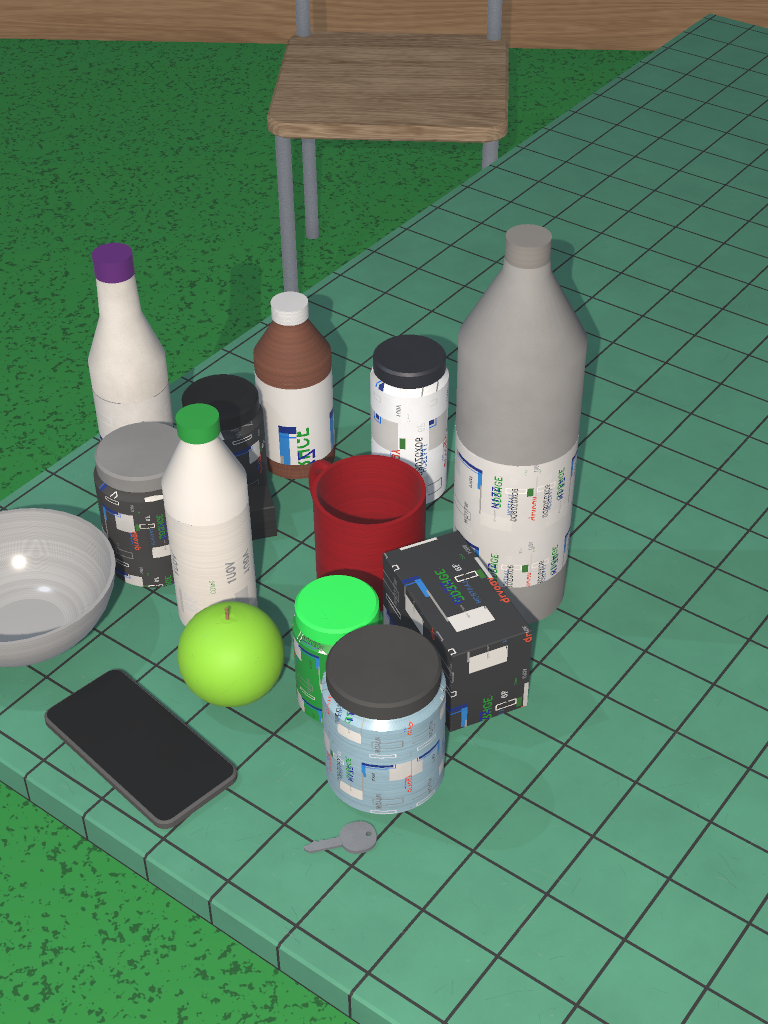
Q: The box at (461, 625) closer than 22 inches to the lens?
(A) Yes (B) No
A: B
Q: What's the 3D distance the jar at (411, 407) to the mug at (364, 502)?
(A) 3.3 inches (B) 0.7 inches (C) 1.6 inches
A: A
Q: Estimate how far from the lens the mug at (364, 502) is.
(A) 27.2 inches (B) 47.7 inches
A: B
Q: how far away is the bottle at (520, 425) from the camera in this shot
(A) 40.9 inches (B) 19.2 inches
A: A
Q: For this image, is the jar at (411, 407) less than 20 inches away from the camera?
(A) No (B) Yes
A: A
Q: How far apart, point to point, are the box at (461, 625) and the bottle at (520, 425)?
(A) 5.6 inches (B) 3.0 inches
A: A
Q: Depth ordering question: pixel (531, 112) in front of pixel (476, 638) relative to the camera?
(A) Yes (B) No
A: B
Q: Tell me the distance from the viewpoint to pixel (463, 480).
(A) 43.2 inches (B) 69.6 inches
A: A
